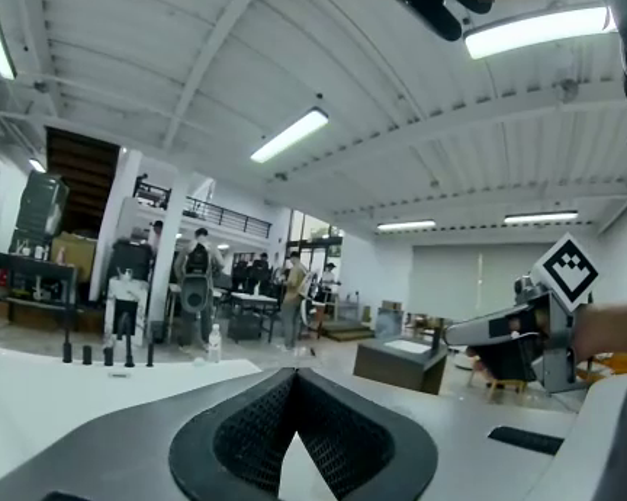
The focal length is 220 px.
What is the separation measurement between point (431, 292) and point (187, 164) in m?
5.86

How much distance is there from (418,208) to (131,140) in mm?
4852

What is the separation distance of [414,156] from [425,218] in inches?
83.40

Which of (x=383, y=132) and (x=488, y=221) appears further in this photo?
(x=488, y=221)

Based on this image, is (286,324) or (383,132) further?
(286,324)

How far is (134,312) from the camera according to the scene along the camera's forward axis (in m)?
1.99

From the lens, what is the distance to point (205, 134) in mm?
2586

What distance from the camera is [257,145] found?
2.85 meters

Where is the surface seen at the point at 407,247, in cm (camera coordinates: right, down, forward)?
(238.5, -8.5, 545.1)

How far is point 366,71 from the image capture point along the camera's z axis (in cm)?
159.7

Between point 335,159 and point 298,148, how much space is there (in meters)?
0.54

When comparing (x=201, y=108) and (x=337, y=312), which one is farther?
(x=337, y=312)

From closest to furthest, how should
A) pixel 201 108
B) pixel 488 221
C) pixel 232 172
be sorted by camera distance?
1. pixel 201 108
2. pixel 232 172
3. pixel 488 221

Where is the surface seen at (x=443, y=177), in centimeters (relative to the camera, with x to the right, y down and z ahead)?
(194.5, -108.4, 301.4)

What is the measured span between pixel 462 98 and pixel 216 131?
9.124 ft

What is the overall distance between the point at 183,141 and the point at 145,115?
0.69 meters

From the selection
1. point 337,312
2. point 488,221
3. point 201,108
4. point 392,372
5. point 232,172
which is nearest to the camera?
point 392,372

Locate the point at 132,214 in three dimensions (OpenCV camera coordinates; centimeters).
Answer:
(-350.8, -76.1, 345.2)

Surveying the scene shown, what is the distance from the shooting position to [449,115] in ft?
5.92

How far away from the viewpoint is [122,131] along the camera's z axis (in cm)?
226.3

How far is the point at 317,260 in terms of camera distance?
5.87 m

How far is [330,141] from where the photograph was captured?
2.65 m

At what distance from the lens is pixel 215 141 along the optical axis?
275.0 cm
